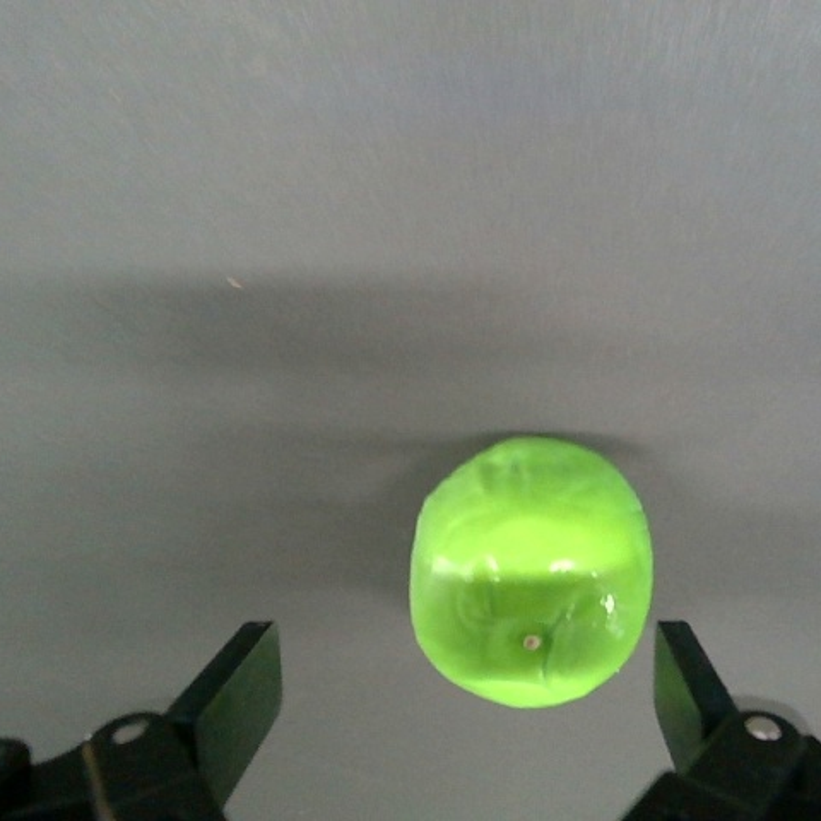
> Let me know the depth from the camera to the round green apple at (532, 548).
Its depth is about 17.7 centimetres.
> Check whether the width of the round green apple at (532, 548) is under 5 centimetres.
no
